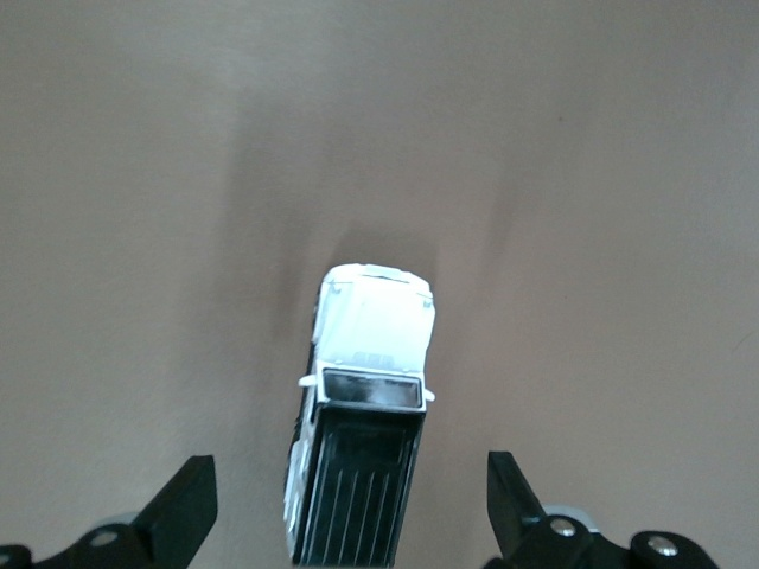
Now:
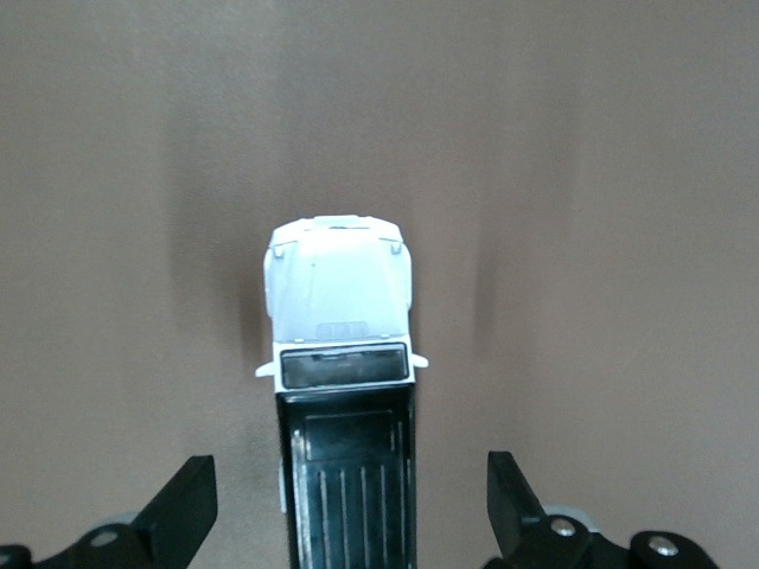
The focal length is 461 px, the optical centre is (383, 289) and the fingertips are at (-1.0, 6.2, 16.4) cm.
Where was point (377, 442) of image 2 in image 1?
[388, 453]
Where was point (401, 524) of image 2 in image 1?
[391, 524]
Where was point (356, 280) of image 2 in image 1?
[392, 323]
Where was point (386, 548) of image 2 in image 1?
[375, 541]
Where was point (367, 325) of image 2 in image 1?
[393, 359]
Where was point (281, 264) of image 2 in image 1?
[336, 298]
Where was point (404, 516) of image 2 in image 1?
[395, 517]
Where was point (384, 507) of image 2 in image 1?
[382, 507]
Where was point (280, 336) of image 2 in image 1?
[324, 355]
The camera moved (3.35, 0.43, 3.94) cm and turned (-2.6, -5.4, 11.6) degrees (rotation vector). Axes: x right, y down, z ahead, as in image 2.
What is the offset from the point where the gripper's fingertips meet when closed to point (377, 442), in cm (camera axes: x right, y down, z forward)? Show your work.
In image 1: (388, 453)
Lens distortion: small
Corrected for the turn = (388, 453) rotated by (2.6, 5.4, -11.6) degrees = (462, 423)
Disparity in x = 462 - 377 = 85 px
Pixels from centre = 462 - 383 = 79 px
Depth = (focal length · move right - pixels from centre · move ahead) / disparity = (461 · 3.35 - 79 · 3.94) / 85 = (1544.35 - 311.26) / 85 = 1233.09 / 85 = 14.5 cm
Right of the camera = (x - centre x) · depth / focal length = (377 - 383) · 14.5 / 461 = -0.2 cm
Down from the camera = (y - centre y) · depth / focal length = (442 - 289) · 14.5 / 461 = 4.8 cm
From the fingertips = (right, down, depth) - fingertips = (-0.2, 4.8, 14.5) - (-1.0, 6.2, 16.4) = (0.8, -1.4, -1.9) cm
Between the fingers? maybe
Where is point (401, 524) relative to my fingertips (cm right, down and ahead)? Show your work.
In image 1: (391, 524)
Lens distortion: small
Corrected for the turn = (391, 524) rotated by (2.6, 5.4, -11.6) degrees = (478, 490)
Disparity in x = 478 - 401 = 77 px
Pixels from centre = 478 - 383 = 95 px
Depth = (focal length · move right - pixels from centre · move ahead) / disparity = (461 · 3.35 - 95 · 3.94) / 77 = (1544.35 - 374.3) / 77 = 1170.05 / 77 = 15.2 cm
Right of the camera = (x - centre x) · depth / focal length = (401 - 383) · 15.2 / 461 = 0.6 cm
Down from the camera = (y - centre y) · depth / focal length = (524 - 289) · 15.2 / 461 = 7.7 cm
From the fingertips = (right, down, depth) - fingertips = (0.6, 7.7, 15.2) - (-1.0, 6.2, 16.4) = (1.6, 1.5, -1.2) cm
Between the fingers? maybe
